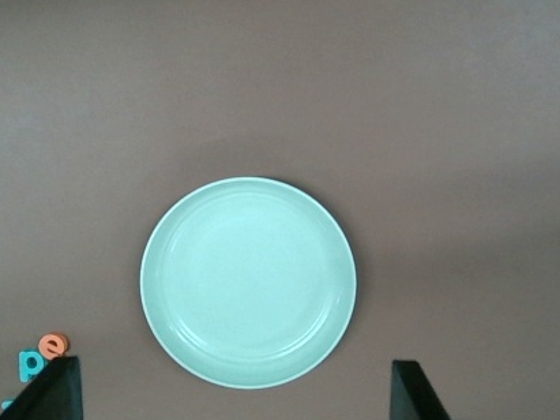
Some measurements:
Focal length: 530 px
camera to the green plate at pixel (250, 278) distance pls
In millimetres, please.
504

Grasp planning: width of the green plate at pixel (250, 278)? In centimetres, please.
19.8

